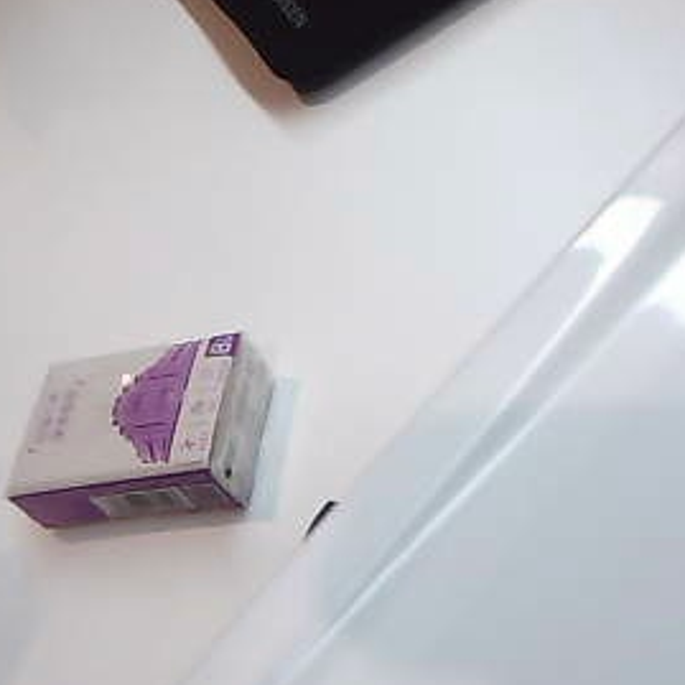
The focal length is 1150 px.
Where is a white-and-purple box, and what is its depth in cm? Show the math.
Location: (136, 431)
Edge pixels: (23, 444), (266, 416)
Size in pixels = √((266 - 23)² + (444 - 416)²) = 245 px
Physical size ≈ 7.8 cm
Distance = focal length × physical size / size in pixels = 1150 × 7.8 / 245 = 36.6 cm
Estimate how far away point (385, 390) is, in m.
0.363
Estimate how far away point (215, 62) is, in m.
0.542
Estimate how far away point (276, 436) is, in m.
0.369
